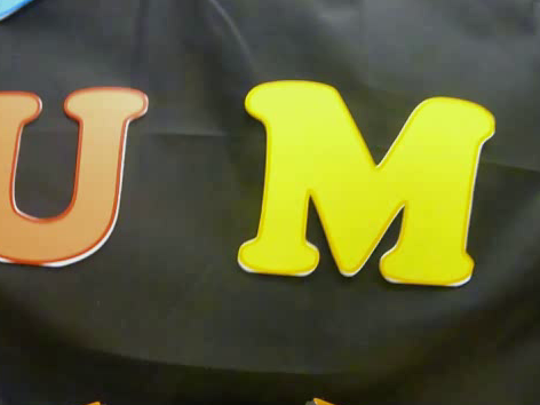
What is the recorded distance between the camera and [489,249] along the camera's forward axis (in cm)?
42.9

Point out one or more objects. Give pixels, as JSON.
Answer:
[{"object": "black cloth wall", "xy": [199, 333]}]

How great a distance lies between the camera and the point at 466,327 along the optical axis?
0.434 metres

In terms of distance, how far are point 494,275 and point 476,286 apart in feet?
0.107

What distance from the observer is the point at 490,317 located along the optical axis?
1.399ft

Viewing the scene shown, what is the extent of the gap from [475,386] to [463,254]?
23.4 cm

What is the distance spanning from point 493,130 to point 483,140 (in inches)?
1.03

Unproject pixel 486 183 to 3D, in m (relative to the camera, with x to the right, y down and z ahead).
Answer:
(0.291, -0.043, 0.433)

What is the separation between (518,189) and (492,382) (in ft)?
1.058

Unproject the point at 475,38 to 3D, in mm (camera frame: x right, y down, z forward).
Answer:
(322, -304, 450)

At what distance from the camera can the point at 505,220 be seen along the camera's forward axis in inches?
16.71

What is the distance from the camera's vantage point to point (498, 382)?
1.374ft

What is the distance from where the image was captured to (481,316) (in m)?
0.429

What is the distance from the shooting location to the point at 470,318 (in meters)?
0.432

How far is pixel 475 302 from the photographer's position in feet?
1.414
